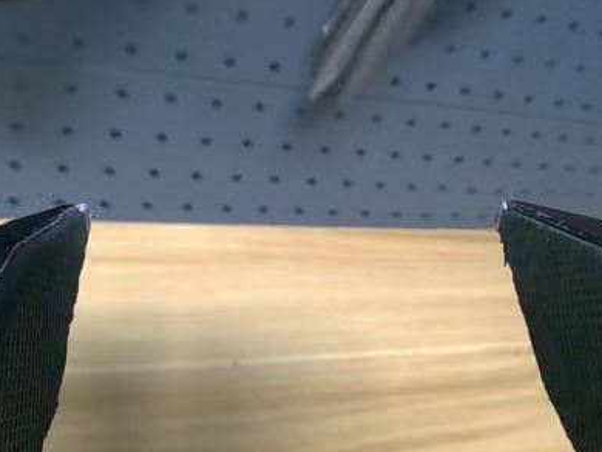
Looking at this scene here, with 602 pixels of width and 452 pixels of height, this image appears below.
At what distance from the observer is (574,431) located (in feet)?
0.290

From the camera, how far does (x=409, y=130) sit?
1.196ft

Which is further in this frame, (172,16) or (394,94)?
(394,94)

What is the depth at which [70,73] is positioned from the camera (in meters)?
0.273

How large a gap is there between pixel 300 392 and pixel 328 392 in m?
0.015

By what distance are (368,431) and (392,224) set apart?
15.6 cm

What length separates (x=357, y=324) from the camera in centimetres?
35.4

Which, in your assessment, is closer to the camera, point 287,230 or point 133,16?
point 133,16

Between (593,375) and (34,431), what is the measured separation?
0.239 feet

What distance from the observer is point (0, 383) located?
0.068 metres

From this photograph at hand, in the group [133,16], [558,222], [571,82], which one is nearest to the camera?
[558,222]

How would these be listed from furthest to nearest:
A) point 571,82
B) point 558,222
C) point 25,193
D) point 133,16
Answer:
point 571,82 > point 25,193 > point 133,16 > point 558,222

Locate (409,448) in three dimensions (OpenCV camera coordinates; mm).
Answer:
(51, 106, 306)

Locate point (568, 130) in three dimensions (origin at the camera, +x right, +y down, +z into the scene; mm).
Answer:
(173, -63, 410)

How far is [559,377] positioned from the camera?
0.092 meters

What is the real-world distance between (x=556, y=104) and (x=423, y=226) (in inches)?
4.55

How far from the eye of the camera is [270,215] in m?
0.380

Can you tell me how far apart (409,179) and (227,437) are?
19.9cm

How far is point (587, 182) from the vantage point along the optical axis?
0.458 metres

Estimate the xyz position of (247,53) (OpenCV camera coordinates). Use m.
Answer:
(-0.027, -0.085, 0.294)

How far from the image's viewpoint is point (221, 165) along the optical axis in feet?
1.115

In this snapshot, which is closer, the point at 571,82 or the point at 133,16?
the point at 133,16

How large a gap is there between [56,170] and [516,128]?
10.97 inches
